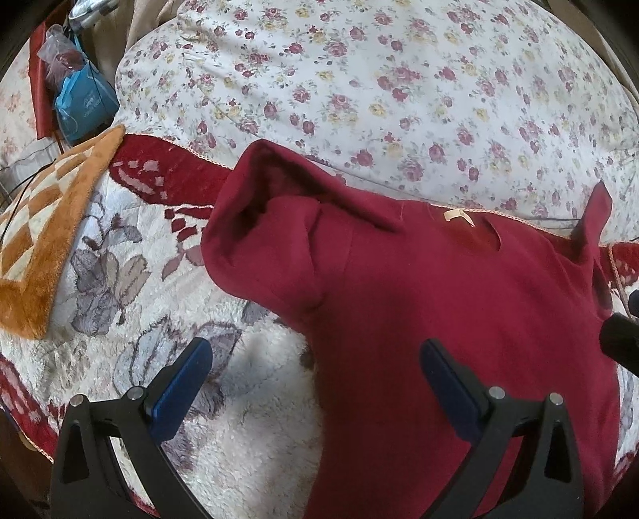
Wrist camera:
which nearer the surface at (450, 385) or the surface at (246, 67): the surface at (450, 385)
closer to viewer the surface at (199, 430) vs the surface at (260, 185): the surface at (199, 430)
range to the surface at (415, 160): 318mm
